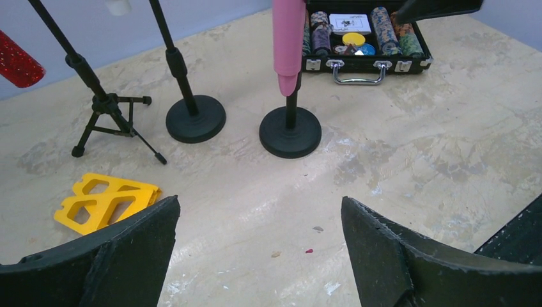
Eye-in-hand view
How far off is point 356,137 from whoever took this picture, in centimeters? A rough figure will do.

The depth is 49 cm.

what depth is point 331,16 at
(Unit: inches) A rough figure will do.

It's about 26 in away.

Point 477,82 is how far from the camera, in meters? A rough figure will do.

That's 0.56 m.

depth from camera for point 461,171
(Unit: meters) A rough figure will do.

The camera is 0.44 m from point 461,171.

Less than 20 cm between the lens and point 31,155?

no

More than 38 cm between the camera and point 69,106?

yes

